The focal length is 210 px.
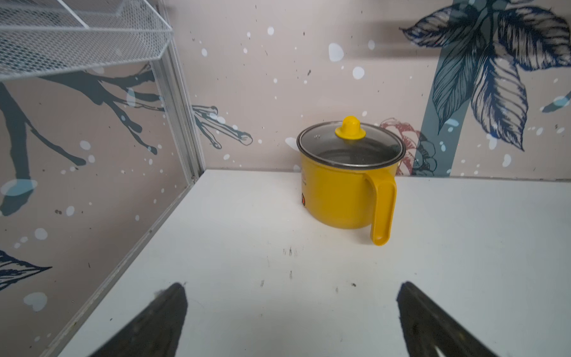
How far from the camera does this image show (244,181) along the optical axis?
492 millimetres

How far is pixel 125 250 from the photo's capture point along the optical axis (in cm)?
40.0

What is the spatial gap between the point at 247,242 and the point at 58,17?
0.36 meters

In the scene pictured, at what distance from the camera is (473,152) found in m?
0.48

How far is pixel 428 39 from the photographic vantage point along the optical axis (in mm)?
392

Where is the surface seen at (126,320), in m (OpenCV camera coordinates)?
(-0.189, 0.158, 0.265)

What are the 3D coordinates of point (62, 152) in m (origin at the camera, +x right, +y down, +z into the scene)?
(-0.302, -0.033, 0.296)

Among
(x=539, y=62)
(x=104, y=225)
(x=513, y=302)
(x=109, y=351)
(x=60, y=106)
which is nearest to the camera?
(x=109, y=351)

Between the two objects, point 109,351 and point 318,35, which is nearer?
point 109,351

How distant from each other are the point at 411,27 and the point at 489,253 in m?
0.38

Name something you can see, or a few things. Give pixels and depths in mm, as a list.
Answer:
- yellow lidded pot [343,189]: 309 mm

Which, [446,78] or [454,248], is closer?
[454,248]

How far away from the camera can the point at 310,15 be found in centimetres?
39.5

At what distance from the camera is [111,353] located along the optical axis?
63 millimetres

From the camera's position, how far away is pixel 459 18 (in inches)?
14.59

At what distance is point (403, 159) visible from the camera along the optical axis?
0.51m

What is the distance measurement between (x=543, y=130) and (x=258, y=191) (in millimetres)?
620

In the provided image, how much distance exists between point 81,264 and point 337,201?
1.283 ft
